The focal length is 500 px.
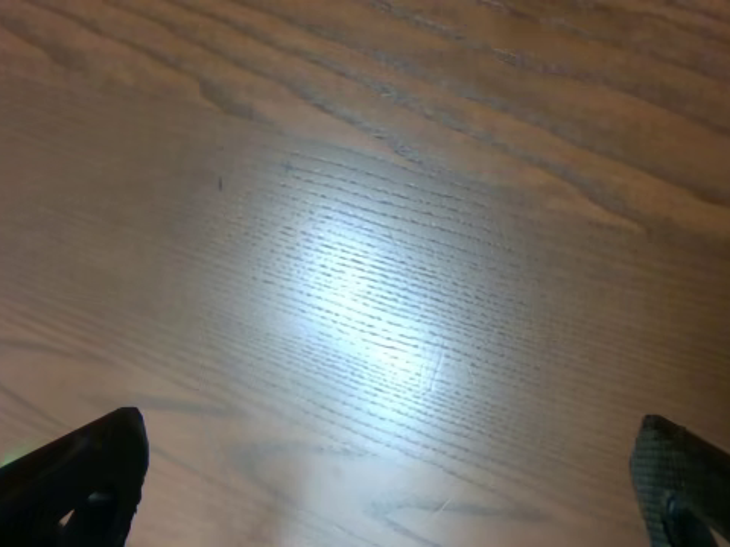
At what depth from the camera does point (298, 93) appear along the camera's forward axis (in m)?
0.220

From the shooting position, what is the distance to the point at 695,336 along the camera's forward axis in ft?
0.719

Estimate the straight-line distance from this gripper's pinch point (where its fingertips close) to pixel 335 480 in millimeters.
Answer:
245

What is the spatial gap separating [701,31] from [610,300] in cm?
11.3

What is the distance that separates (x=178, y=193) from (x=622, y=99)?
0.692ft

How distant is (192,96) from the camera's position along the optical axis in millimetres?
234

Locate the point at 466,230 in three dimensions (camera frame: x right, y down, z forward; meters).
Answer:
(0.047, -0.020, 0.227)

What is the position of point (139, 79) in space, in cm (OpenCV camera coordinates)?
(-10.7, -9.2, 23.8)

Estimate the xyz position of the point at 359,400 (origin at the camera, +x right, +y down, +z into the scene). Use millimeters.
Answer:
(-3, 73, 285)

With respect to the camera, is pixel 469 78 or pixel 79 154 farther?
pixel 79 154

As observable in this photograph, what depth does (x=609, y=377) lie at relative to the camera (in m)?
0.239

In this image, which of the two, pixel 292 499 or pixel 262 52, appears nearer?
pixel 262 52

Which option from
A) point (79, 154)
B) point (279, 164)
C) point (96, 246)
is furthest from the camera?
point (96, 246)

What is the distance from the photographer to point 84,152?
0.863ft

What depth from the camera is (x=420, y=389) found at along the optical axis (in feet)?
0.889

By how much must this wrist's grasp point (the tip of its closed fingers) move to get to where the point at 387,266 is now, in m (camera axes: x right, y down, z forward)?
(0.007, -0.038, 0.150)

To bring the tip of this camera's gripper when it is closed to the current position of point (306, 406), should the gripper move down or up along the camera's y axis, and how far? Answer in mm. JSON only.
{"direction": "down", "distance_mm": 45}

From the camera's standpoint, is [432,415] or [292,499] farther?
[292,499]

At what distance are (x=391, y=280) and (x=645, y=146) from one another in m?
0.126

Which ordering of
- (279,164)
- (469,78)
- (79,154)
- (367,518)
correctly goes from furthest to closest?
(367,518) > (79,154) > (279,164) > (469,78)

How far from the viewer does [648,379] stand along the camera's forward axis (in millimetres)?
234

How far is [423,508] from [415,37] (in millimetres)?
268

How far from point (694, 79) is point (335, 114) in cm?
14.4

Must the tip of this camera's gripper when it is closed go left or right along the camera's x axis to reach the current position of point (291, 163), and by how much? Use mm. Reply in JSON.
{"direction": "left", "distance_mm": 39}

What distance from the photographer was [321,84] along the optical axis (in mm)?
216

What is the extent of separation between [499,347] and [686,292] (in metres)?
0.088

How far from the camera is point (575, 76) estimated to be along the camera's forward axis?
0.189 metres
